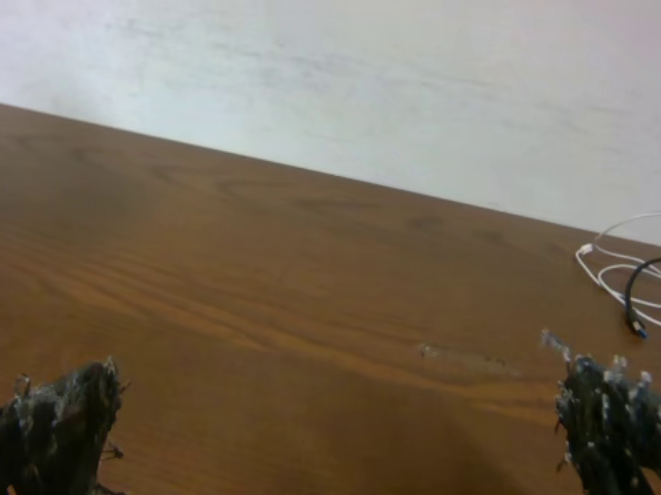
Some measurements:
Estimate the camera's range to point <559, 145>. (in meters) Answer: 0.549 m
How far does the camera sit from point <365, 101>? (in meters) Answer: 0.572 m
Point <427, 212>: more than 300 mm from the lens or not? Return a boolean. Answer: true
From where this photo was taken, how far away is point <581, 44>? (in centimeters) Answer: 49.4 cm
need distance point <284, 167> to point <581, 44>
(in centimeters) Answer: 38.9 cm
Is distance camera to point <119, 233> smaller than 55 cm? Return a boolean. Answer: true
